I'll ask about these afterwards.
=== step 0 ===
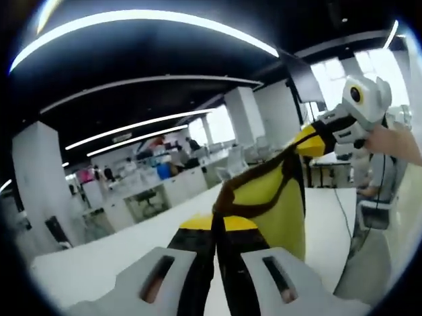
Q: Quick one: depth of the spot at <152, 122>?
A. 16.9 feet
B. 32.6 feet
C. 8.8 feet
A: A
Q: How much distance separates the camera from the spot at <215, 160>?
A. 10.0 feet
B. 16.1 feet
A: A
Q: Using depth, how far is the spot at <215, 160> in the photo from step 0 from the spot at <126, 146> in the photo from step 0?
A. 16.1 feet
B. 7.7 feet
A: A
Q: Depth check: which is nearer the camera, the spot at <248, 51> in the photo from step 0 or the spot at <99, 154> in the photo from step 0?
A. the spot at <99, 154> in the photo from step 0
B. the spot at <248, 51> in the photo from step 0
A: B
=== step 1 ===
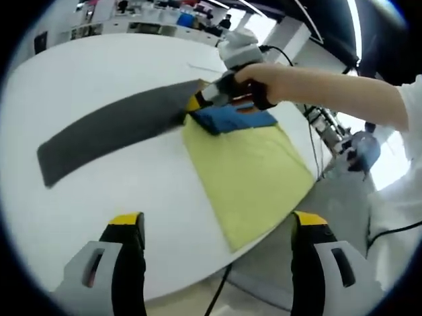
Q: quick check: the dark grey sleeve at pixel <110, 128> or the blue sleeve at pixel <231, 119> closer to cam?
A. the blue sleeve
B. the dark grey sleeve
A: B
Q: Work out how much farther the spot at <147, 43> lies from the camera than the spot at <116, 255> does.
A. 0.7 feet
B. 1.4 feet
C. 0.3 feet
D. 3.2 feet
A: B
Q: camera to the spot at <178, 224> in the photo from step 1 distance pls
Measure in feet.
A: 0.5 feet
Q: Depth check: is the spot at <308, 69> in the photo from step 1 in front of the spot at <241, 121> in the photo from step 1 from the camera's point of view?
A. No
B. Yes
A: B
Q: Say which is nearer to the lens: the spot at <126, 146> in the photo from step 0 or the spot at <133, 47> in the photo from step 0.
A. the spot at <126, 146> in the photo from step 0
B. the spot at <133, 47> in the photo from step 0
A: B
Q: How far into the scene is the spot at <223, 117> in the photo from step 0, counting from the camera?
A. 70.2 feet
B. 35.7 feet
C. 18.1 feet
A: C
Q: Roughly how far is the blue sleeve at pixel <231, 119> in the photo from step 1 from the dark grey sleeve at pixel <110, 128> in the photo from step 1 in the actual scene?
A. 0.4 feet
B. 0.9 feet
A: B
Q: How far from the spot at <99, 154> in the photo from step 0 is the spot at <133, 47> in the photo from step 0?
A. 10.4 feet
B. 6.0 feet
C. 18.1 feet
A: C
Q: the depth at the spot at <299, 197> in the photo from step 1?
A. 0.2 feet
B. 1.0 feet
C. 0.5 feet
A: B
